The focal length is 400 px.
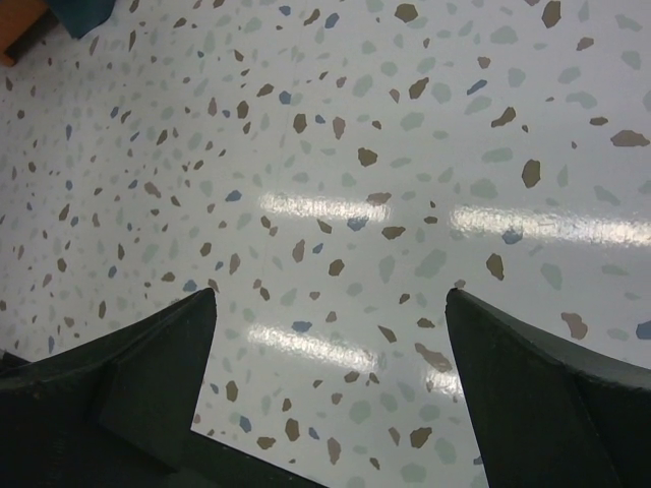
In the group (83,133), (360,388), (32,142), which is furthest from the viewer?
(32,142)

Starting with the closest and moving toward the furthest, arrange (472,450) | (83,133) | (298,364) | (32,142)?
1. (472,450)
2. (298,364)
3. (83,133)
4. (32,142)

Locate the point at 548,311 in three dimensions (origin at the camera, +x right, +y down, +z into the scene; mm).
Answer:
(147, 42, 272)

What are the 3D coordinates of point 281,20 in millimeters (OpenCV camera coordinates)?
(-52, -226, 391)

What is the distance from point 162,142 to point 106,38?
0.19 m

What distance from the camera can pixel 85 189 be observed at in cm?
49.3

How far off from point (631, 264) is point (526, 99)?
0.14m

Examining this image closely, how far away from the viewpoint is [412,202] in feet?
1.05

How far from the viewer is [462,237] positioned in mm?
301

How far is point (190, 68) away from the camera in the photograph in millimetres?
437

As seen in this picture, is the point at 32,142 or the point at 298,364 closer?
the point at 298,364

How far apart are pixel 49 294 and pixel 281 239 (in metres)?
0.35

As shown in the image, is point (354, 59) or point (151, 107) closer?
point (354, 59)

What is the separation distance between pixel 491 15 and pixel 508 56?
0.04m

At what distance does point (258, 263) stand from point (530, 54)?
0.915ft

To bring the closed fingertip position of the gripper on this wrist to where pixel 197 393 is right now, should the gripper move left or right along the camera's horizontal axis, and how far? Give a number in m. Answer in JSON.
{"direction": "left", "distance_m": 0.043}

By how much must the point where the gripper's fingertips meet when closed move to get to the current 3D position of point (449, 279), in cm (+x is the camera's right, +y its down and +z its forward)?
(8.8, 0.4, 15.3)

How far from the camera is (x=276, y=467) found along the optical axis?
0.35 metres

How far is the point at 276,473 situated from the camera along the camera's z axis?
1.130 ft

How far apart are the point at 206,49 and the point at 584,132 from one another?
373mm

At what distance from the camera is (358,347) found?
327mm

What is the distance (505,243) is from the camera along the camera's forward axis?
11.33 inches

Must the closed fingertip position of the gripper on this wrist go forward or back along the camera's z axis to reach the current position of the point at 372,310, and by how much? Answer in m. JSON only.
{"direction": "forward", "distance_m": 0.175}

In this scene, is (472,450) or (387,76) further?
(387,76)

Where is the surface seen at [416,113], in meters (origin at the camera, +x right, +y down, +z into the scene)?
(0.067, -0.111, 0.325)

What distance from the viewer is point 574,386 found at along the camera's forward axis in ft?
0.23

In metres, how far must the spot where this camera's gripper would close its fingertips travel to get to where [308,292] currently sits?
0.20
